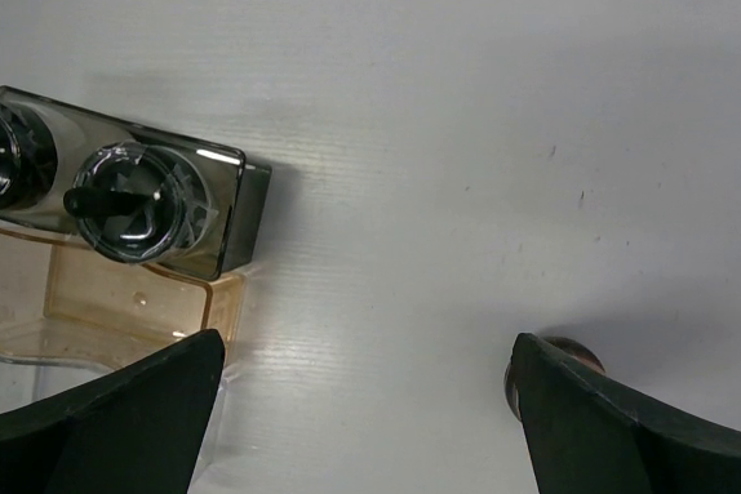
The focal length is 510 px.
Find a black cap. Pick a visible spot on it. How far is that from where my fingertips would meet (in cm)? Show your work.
Where the fingertips would meet: pixel (365, 342), depth ≈ 14.9 cm
Black cap: pixel (7, 143), depth ≈ 25.3 cm
Forward = object depth - fingertip depth = 25.3 - 14.9 = 10.4 cm
Right of the fingertips ≈ -18.5 cm
Down from the fingertips ≈ -8.7 cm
Total distance = sqrt(forward^2 + right^2 + down^2) = sqrt(10.4^2 + (-18.5)^2 + (-8.7)^2) = 22.9 cm
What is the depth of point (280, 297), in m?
0.37
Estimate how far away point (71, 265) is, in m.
0.38
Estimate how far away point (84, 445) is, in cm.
8.5
